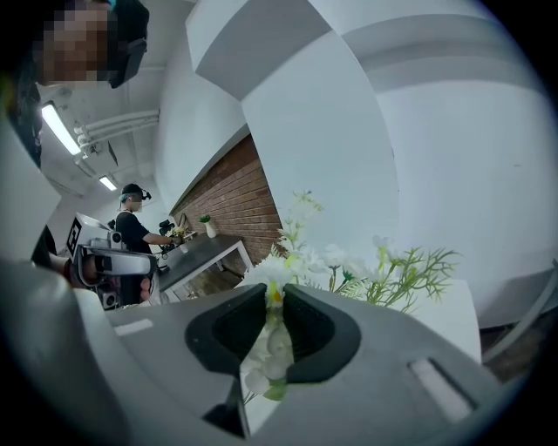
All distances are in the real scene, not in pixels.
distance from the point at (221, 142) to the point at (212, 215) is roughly 103 centimetres
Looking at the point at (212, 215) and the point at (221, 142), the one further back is the point at (212, 215).
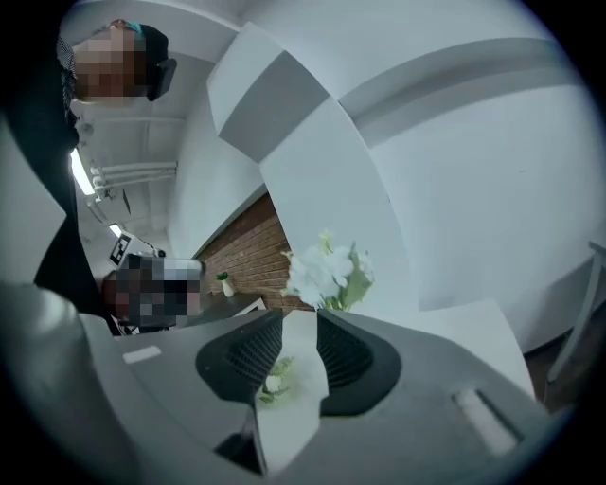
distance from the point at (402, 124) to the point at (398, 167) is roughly 17 centimetres
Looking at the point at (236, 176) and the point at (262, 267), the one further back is the point at (262, 267).
